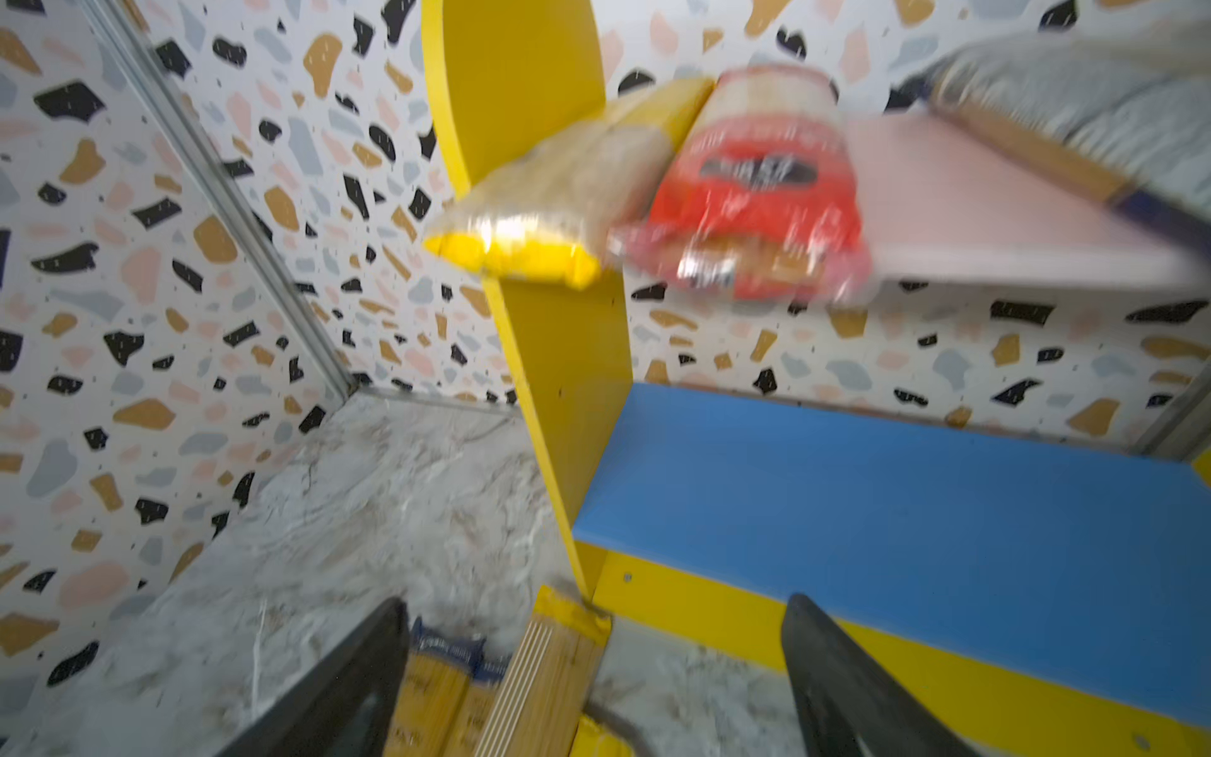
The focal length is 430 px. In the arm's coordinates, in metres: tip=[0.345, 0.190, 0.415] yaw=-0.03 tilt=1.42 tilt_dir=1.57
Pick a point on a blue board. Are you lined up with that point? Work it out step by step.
Blue board: at (885, 498)
Going straight down, the gripper lands: below the image
Offset right in the image ≈ 0.220 m
Offset up in the image ≈ 0.192 m
Image right, in the arm's axes = (cos(yaw), sin(yaw)) = (cos(-0.03), sin(-0.03)) = (1.000, -0.030)
Image up, in the arm's axes = (-sin(yaw), cos(yaw)) = (0.030, 1.000)
Move = offset right × image right + offset up × image up = 0.220 × (1.000, -0.030) + 0.192 × (0.030, 1.000) = (0.226, 0.185) m
Target = tip + move = (0.345, 0.190) + (0.226, 0.185) = (0.571, 0.375) m
Length of the move = √(0.226² + 0.185²) = 0.292 m
Lined up (within 0.02 m)? 0.292 ≥ 0.02, so no
